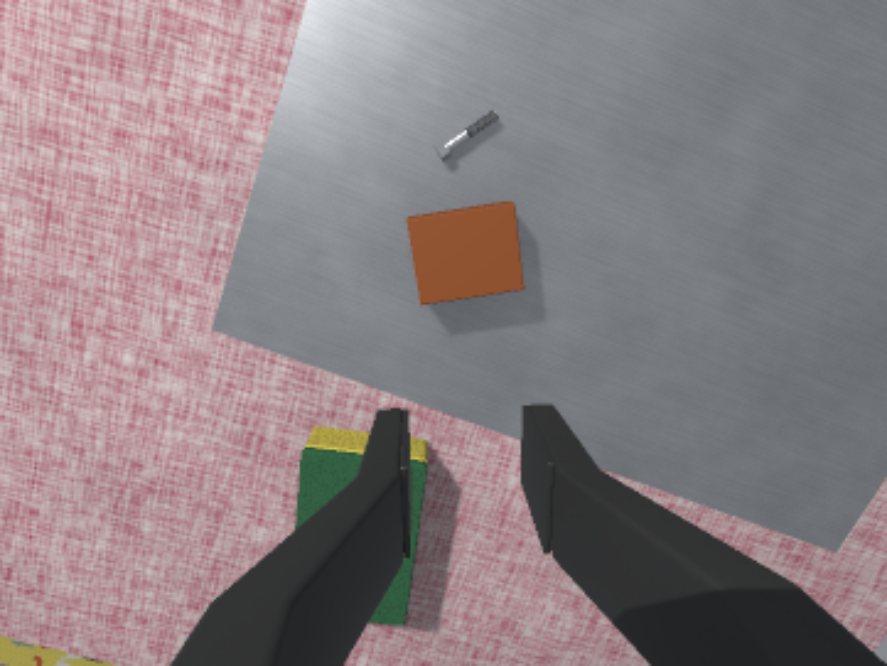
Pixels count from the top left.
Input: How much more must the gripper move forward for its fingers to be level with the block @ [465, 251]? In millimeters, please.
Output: 166
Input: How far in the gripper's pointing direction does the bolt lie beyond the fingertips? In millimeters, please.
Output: 188
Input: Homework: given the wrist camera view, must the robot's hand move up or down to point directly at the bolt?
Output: up
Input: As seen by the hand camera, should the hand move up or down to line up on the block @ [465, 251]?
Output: up
